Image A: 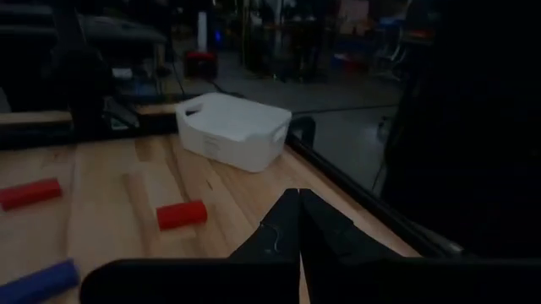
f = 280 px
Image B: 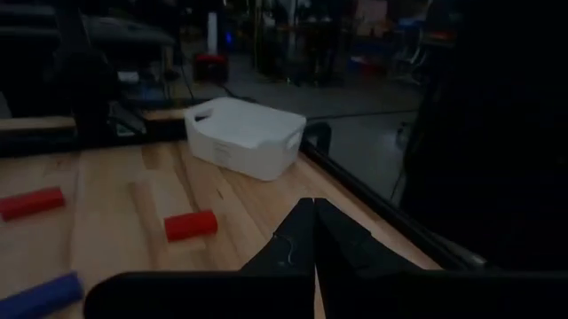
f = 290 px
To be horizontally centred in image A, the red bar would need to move right.
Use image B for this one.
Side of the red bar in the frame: left.
